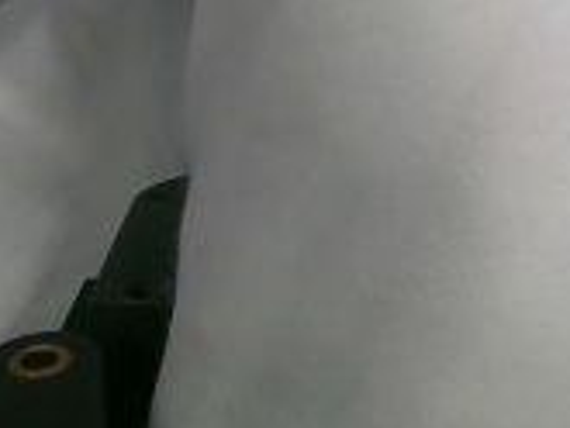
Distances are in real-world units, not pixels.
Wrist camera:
| Distance (the spot at (253,88), the spot at (347,250)) | 0.7 inches |
| estimated depth of the spot at (537,191) | 2.4 inches |
| the spot at (229,167) distance to camera | 2.9 inches |
| direct distance the spot at (184,329)–the spot at (288,77) | 1.0 inches |
| viewer distance to the spot at (184,329) | 2.9 inches |
| straight-line distance the spot at (229,167) to the spot at (544,91) | 1.2 inches |
| the spot at (347,250) depth (from camera) | 2.6 inches |
